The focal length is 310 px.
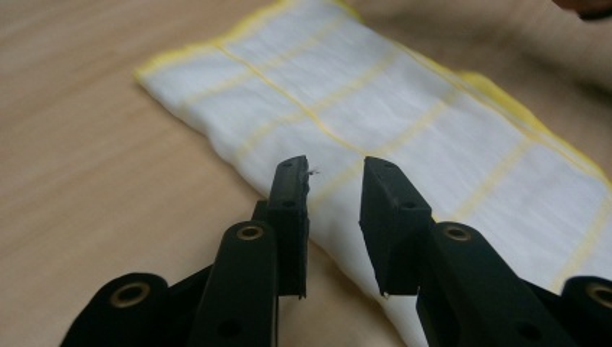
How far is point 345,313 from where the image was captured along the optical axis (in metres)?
0.126

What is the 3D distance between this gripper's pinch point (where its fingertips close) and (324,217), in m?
0.034

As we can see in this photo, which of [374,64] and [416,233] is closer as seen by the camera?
[416,233]

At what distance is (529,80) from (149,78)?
245 millimetres

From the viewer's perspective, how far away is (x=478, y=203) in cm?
15.6

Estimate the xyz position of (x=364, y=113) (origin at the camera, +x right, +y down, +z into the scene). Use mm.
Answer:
(34, -36, 186)

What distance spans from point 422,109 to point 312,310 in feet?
0.435

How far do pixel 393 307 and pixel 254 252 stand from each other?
0.261ft

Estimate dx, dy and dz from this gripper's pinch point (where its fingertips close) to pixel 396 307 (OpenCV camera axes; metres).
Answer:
(0.024, 0.043, 0.004)

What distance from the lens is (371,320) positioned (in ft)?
0.410

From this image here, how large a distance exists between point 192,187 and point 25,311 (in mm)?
78

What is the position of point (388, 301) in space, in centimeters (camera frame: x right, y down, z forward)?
(3.2, 5.0, 12.2)

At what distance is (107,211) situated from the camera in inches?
5.71

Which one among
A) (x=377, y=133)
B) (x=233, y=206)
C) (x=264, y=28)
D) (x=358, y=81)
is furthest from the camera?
(x=264, y=28)

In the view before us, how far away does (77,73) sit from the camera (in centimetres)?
19.4

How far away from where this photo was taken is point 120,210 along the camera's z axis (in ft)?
0.477

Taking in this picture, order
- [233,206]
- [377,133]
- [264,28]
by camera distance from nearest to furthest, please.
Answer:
[233,206] → [377,133] → [264,28]

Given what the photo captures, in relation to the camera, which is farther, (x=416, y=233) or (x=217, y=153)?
(x=217, y=153)

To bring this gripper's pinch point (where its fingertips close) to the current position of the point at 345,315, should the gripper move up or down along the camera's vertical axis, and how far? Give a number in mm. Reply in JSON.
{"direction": "down", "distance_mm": 50}

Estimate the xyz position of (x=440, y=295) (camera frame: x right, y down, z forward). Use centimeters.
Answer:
(2.8, 2.5, 6.5)

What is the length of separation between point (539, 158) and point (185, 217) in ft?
0.620

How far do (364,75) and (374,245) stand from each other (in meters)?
0.146

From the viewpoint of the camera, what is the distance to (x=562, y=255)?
0.469ft

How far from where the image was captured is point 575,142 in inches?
7.16

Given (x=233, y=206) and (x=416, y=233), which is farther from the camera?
(x=233, y=206)

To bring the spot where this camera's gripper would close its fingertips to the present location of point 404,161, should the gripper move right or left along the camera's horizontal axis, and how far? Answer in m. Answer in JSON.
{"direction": "right", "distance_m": 0.043}

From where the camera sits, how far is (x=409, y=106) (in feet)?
0.627
